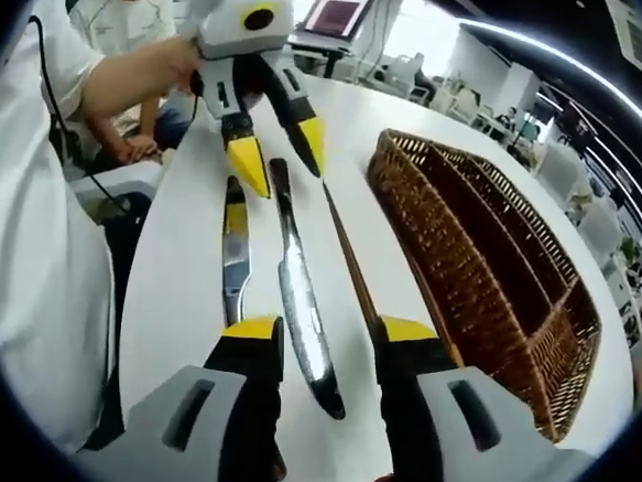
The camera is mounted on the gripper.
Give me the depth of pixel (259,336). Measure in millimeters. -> 90
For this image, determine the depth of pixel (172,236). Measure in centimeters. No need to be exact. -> 14
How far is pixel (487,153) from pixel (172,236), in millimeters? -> 799
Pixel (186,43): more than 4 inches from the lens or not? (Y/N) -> Y.
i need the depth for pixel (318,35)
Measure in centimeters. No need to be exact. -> 61
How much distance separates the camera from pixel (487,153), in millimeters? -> 560
